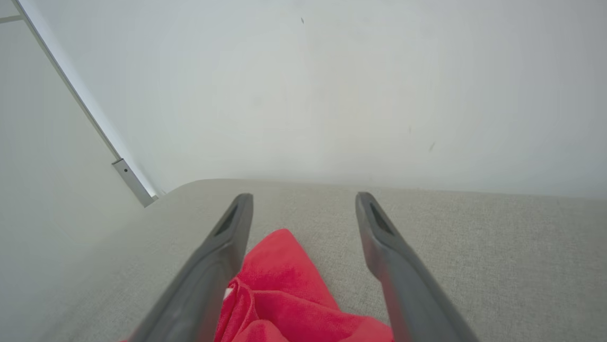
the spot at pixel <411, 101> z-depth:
40.1cm
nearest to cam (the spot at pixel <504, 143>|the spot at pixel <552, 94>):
the spot at pixel <552, 94>
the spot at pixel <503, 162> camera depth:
36.0cm
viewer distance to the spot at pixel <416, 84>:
38.7cm
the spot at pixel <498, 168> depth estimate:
36.6cm
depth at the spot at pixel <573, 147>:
30.6cm
